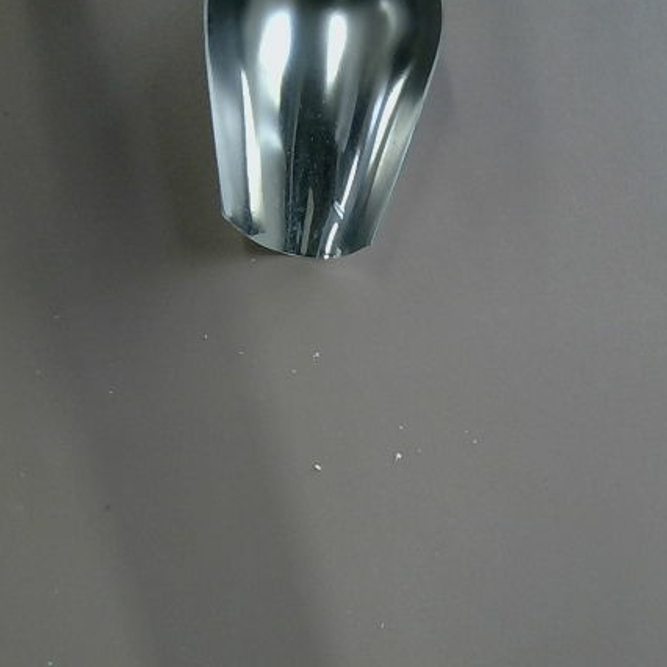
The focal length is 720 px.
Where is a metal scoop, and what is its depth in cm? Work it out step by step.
Location: (317, 108)
Opposite edges: (210, 113), (420, 113)
Span in the image = 420 - 210 = 210 px
Physical span ≈ 8.9 cm
Distance = focal length · physical span / span in the image = 720 · 8.9 / 210 = 30.5 cm
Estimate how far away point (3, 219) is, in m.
0.342
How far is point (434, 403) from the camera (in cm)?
34.9
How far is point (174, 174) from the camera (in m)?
0.338
